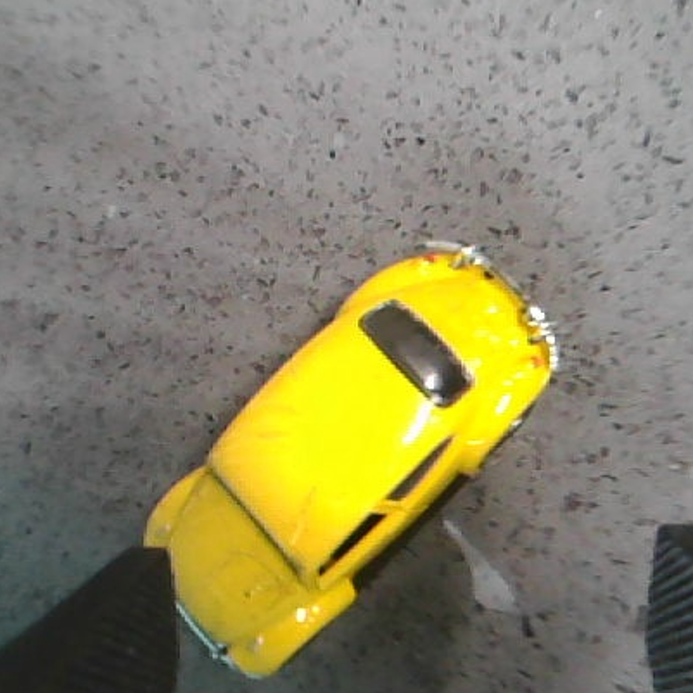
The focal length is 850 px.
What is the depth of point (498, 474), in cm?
19.8
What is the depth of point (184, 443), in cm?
22.1
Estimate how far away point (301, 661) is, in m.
0.210
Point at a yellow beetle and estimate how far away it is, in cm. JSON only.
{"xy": [393, 405], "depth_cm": 17.3}
